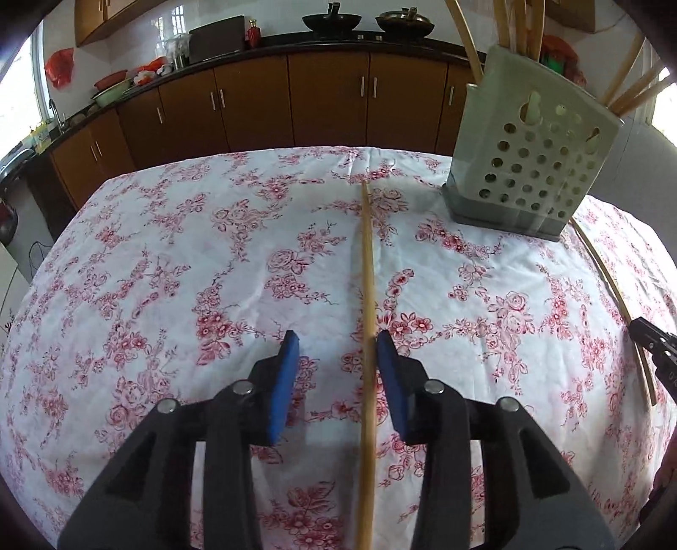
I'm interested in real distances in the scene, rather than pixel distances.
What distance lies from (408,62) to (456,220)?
1.182 meters

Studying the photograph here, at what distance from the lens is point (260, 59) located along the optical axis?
34.22 inches

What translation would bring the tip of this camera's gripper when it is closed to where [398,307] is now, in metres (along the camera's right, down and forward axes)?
(0.035, -0.017, 0.014)

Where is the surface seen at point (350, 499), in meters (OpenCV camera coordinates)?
(0.006, 0.097, 0.082)

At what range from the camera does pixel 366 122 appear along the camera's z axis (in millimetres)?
1144

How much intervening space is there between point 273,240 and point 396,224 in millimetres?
92

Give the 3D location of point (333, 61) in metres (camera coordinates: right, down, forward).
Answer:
(-0.015, -0.984, 0.892)

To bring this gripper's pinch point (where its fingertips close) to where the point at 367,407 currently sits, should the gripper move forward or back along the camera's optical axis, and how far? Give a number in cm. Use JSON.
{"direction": "back", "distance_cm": 2.1}

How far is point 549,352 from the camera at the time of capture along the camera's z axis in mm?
120

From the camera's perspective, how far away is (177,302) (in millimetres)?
145

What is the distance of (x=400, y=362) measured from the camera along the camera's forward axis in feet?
0.298

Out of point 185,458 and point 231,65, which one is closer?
point 185,458

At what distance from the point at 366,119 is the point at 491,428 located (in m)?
1.358

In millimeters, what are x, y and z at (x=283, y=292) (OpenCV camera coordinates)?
(-32, 10, 151)

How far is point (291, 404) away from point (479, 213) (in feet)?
0.633

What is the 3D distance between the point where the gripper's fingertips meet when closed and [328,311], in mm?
21

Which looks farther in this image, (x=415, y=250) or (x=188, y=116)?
(x=188, y=116)

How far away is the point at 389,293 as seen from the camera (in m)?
0.151

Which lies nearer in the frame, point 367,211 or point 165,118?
point 367,211

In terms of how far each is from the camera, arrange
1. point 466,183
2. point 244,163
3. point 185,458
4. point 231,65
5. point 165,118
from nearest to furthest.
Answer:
point 185,458 < point 466,183 < point 244,163 < point 231,65 < point 165,118

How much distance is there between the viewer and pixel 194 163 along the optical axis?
0.892ft

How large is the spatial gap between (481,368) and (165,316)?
190 mm

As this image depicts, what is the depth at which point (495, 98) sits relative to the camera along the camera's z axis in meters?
0.111

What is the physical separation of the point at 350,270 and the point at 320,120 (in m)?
1.255

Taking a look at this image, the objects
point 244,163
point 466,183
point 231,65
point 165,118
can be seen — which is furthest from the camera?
point 165,118

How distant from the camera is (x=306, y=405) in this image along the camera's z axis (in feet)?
0.363

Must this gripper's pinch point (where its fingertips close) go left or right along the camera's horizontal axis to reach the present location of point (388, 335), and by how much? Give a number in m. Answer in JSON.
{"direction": "right", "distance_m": 0.024}
